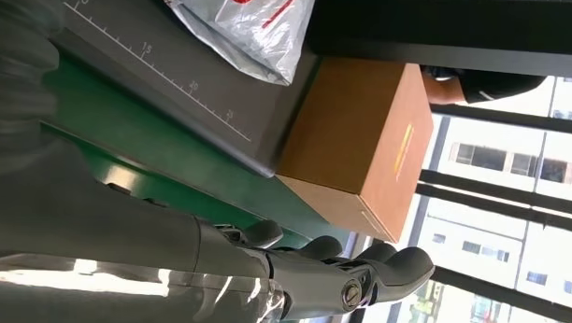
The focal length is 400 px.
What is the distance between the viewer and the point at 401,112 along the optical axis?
492 millimetres

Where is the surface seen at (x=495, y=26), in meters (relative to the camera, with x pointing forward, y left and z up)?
(0.343, -0.191, 0.123)

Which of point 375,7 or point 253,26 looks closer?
point 253,26

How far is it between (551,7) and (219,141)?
0.318m

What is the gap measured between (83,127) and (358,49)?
0.891ft

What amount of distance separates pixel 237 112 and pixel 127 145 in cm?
9.8

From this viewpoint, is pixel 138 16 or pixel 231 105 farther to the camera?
pixel 231 105

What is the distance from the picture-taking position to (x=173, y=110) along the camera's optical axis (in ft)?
1.039

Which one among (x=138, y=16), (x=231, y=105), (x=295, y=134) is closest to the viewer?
(x=138, y=16)

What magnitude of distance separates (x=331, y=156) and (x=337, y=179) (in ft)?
0.093

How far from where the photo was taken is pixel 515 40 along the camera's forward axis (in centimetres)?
33.0

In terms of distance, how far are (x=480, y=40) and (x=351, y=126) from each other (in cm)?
16.9

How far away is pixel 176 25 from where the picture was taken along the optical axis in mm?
294

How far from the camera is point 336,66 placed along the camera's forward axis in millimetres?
487

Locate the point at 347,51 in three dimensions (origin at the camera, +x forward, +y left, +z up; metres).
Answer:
(0.435, -0.068, 0.121)

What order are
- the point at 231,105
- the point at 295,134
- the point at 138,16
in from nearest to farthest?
1. the point at 138,16
2. the point at 231,105
3. the point at 295,134

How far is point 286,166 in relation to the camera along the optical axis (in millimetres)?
468

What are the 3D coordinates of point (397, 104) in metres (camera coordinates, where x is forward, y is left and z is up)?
(0.476, -0.136, 0.070)

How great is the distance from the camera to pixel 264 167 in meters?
0.434

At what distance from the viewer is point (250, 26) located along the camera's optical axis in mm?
290

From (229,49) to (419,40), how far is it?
0.607 ft

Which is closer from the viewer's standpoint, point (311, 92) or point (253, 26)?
point (253, 26)

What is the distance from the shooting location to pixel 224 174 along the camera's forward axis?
42.6cm
